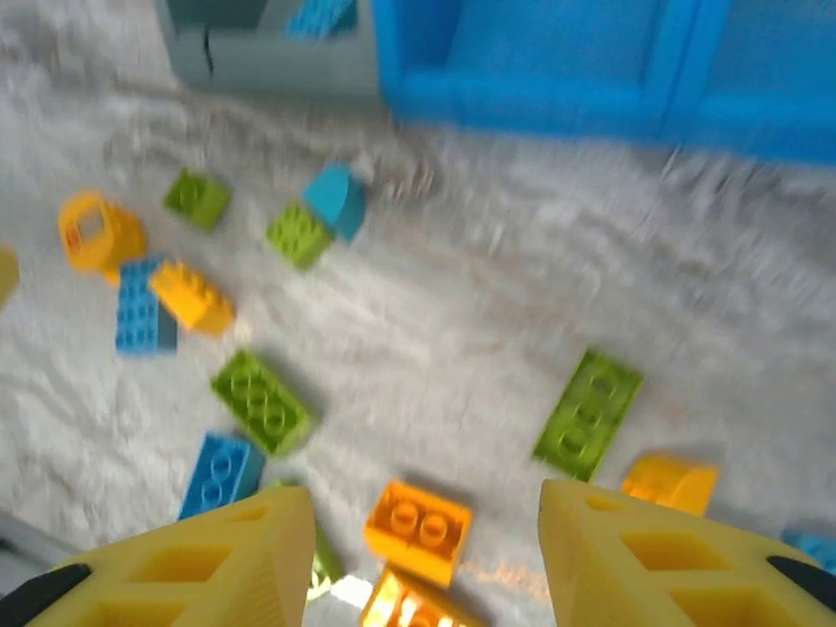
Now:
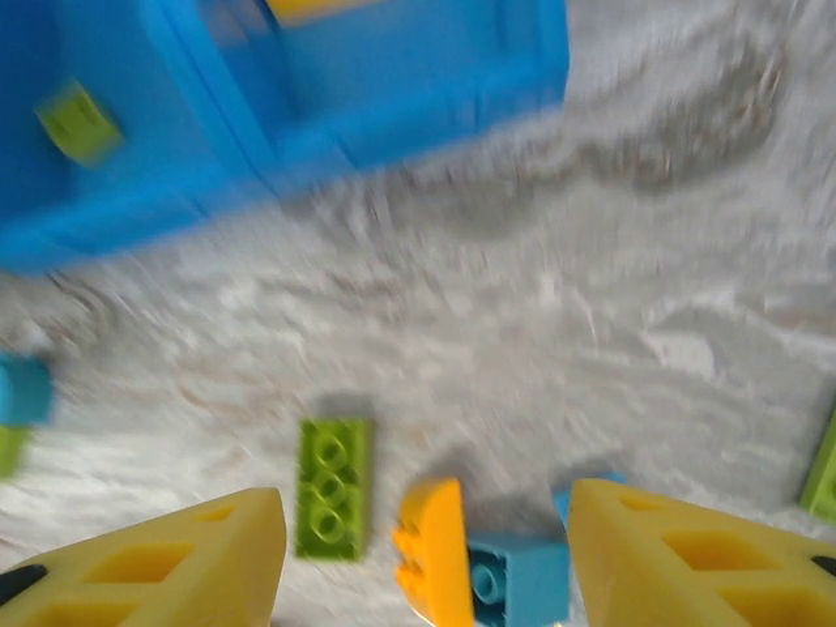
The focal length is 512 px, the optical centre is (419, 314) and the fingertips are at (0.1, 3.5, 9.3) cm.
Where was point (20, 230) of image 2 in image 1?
[428, 75]
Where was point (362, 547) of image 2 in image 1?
[593, 479]
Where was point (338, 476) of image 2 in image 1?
[601, 411]
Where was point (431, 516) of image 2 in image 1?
[683, 486]
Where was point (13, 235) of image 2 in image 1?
[421, 78]
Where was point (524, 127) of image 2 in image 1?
out of view
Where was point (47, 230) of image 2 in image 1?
[451, 85]
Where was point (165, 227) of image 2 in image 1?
[531, 126]
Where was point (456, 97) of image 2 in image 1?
out of view
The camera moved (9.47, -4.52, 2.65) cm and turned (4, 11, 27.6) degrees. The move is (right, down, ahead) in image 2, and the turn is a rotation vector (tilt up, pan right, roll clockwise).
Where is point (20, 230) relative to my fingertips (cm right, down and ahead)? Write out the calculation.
Match in image 1: (428, 75)
Lens distortion: small
Without the rotation = (428, 75) rotated by (-4, -11, -27.6) degrees = (229, 155)
Disparity in x = 229 - 20 = 209 px
Pixels from centre = 229 - 419 = -190 px
Depth = (focal length · move right - pixels from centre · move ahead) / disparity = (512 · 9.47 - (-190) · 2.65) / 209 = (4848.64 - (-503.5)) / 209 = 5352.14 / 209 = 25.6 cm
Right of the camera ≈ -20.3 cm
Down from the camera ≈ -4.2 cm
Offset = (right, down, depth) - fingertips = (-20.3, -4.2, 25.6) - (0.1, 3.5, 9.3) = (-20.4, -7.7, 16.3) cm
Between the fingers? no
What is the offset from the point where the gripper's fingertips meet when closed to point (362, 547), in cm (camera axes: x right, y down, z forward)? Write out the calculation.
Match in image 1: (593, 479)
Lens distortion: small
Without the rotation = (593, 479) rotated by (-4, -11, -27.6) degrees = (556, 433)
Disparity in x = 556 - 362 = 194 px
Pixels from centre = 556 - 419 = 137 px
Depth = (focal length · move right - pixels from centre · move ahead) / disparity = (512 · 9.47 - 137 · 2.65) / 194 = (4848.64 - 363.05) / 194 = 4485.59 / 194 = 23.1 cm
Right of the camera = (x - centre x) · depth / focal length = (362 - 419) · 23.1 / 512 = -2.6 cm
Down from the camera = (y - centre y) · depth / focal length = (547 - 314) · 23.1 / 512 = 10.5 cm
Offset = (right, down, depth) - fingertips = (-2.6, 10.5, 23.1) - (0.1, 3.5, 9.3) = (-2.7, 7.0, 13.8) cm
Between the fingers? no
